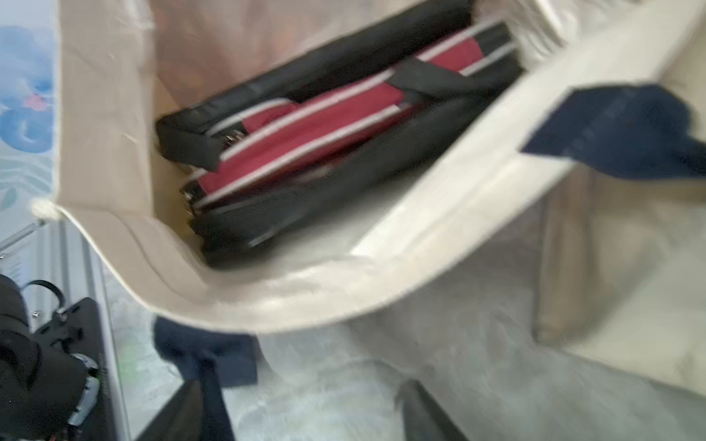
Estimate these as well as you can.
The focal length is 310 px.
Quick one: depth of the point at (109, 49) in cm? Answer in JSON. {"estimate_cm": 13.1}
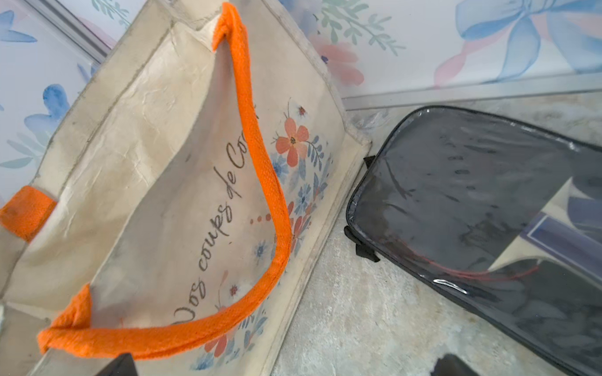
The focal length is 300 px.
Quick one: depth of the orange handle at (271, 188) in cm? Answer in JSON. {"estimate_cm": 22.4}
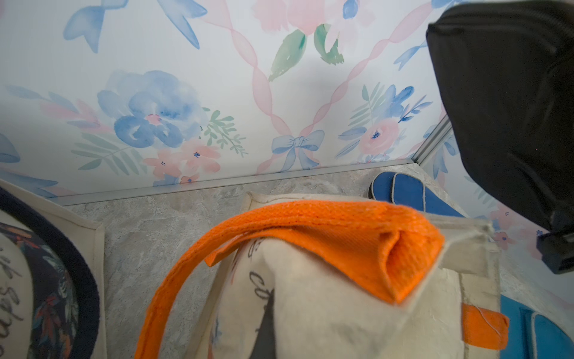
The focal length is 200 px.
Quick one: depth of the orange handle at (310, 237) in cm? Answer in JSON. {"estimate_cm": 8.7}
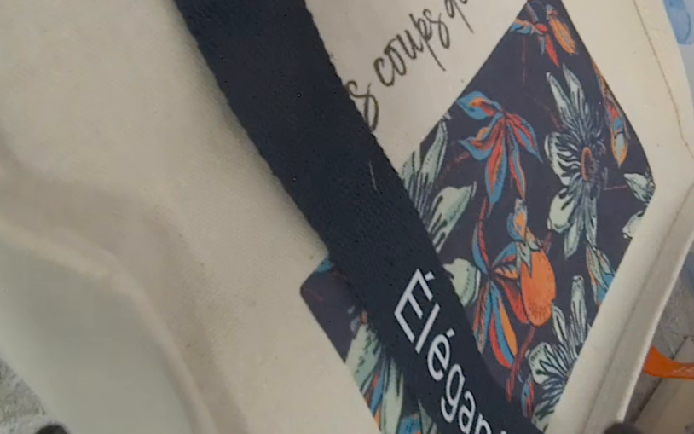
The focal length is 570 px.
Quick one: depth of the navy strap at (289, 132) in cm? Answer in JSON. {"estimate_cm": 13.6}
